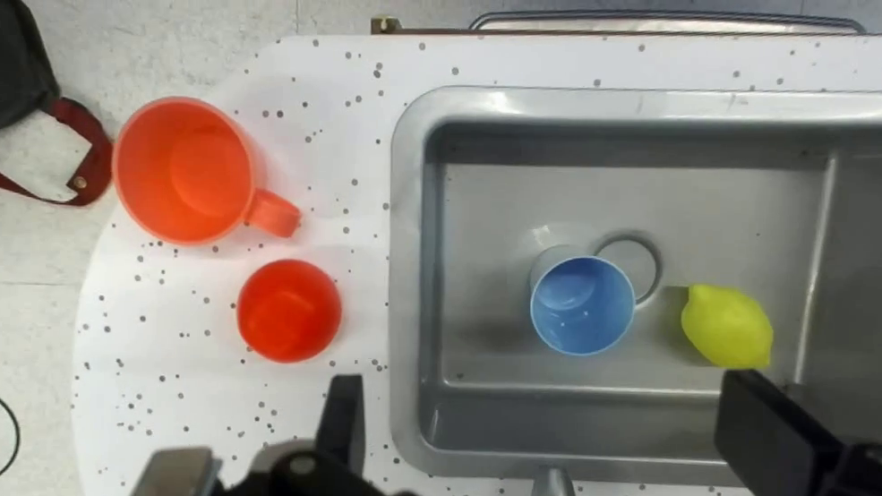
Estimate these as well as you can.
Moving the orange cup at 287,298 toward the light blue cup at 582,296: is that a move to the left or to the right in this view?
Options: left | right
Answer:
right
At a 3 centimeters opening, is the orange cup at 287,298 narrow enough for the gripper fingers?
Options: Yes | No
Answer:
No
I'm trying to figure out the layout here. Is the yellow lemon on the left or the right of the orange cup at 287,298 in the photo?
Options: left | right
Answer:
right
